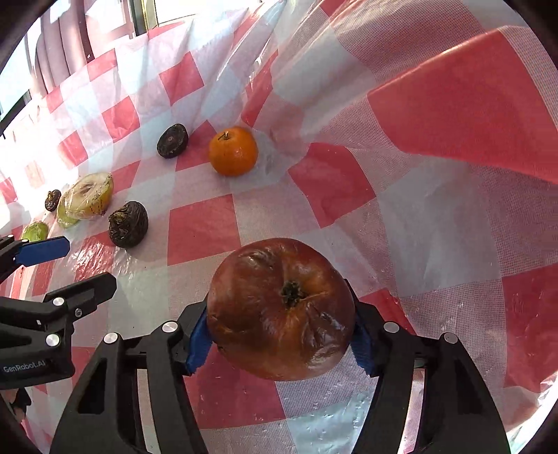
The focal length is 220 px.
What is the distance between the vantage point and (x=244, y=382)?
0.322 feet

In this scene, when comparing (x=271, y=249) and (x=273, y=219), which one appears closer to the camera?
(x=271, y=249)

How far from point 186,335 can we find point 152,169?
215 mm

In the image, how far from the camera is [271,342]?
0.205 ft

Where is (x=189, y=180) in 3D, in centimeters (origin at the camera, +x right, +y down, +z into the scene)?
(-9.0, -5.1, 19.5)

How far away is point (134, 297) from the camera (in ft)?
0.415

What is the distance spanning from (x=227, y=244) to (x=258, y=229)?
26mm

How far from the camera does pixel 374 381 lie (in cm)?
9.4

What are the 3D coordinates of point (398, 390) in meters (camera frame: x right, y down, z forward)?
(0.034, 0.046, 0.043)

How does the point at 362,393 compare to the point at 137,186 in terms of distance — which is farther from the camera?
the point at 137,186

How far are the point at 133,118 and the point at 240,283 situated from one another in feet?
1.016

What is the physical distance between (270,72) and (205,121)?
0.110 m

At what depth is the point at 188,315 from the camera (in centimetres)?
8.4

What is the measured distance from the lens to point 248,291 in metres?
0.069

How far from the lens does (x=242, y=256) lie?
0.078 metres

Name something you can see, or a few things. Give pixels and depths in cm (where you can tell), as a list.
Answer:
- checked cloth [334,181]
- brown apple [279,309]: 6.7 cm
- orange [233,151]: 17.5 cm

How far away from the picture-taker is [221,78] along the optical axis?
17.9 cm

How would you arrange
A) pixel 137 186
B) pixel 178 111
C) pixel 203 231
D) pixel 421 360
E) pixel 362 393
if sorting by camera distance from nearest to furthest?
1. pixel 421 360
2. pixel 362 393
3. pixel 203 231
4. pixel 137 186
5. pixel 178 111
